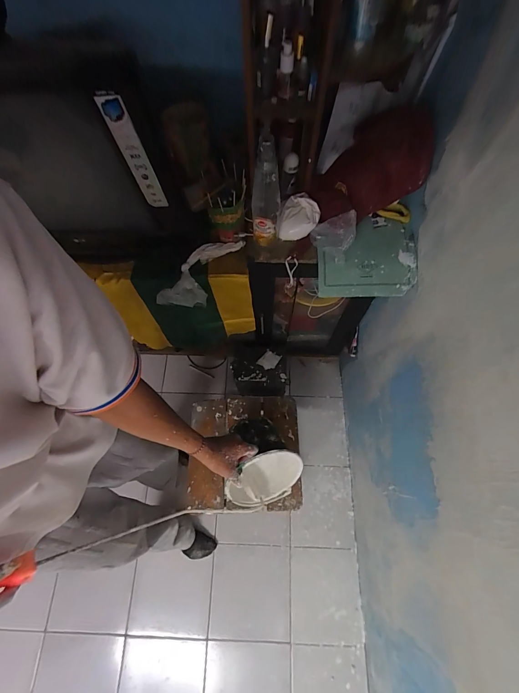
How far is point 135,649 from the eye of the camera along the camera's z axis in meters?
1.098

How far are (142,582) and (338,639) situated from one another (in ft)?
2.385

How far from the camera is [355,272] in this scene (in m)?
0.742

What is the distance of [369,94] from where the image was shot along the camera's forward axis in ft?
2.309

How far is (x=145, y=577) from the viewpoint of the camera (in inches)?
45.51

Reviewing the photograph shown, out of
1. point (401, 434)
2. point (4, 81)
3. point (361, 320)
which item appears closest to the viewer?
point (4, 81)

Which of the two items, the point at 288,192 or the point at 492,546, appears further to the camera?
the point at 288,192

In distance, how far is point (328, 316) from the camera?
1.062 metres

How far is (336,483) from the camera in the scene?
127.0 cm

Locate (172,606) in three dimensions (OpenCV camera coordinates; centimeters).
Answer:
(-31.7, 94.3, 113.9)

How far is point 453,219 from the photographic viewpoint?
59.9cm

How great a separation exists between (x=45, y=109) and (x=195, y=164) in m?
0.317

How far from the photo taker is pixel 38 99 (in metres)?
0.590

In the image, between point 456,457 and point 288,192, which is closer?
point 456,457

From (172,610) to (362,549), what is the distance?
2.395 ft

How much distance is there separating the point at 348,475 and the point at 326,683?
0.663 metres

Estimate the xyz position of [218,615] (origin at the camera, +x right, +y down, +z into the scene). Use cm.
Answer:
(-14.7, 96.8, 113.0)

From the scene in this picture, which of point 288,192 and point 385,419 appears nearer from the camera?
point 288,192

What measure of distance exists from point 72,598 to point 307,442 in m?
1.023

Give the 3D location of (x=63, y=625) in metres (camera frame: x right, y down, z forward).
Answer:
(-0.686, 0.972, 1.094)

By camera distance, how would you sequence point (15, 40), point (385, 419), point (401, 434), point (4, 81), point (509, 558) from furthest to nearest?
1. point (385, 419)
2. point (401, 434)
3. point (4, 81)
4. point (15, 40)
5. point (509, 558)

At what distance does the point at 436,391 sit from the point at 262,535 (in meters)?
0.906

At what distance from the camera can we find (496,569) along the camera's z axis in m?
0.486
